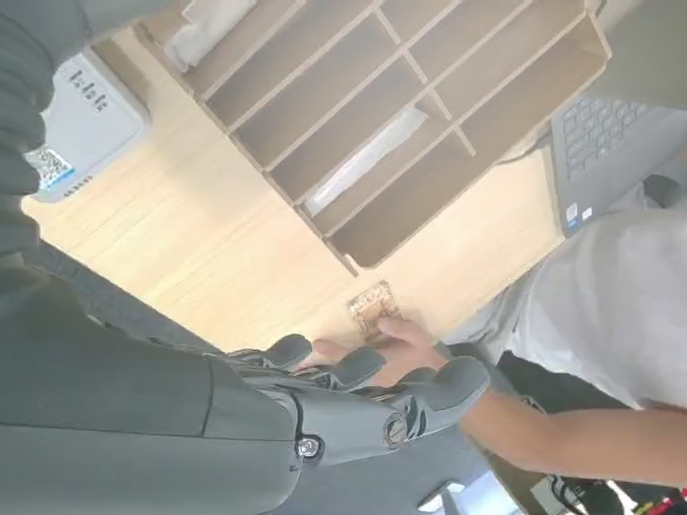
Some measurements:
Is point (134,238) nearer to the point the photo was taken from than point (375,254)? no
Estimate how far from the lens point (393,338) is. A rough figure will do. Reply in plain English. From the look of it, point (393,338) is 22 inches from the camera.
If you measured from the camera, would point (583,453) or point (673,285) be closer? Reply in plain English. Of the two, point (583,453) and point (673,285), the one nearest the camera is point (583,453).
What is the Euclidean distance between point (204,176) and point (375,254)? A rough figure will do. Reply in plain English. The distance of point (204,176) from point (375,254) is about 6 inches.
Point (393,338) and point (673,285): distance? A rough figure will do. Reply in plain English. Measured point to point, point (393,338) and point (673,285) are 19 inches apart.
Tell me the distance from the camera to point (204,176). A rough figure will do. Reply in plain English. The camera sees point (204,176) at a depth of 14 inches.
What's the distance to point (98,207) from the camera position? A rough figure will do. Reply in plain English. The distance between the lens and point (98,207) is 13 inches.
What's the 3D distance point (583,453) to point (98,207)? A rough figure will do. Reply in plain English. The straight-line distance between point (583,453) and point (98,207) is 26 inches.
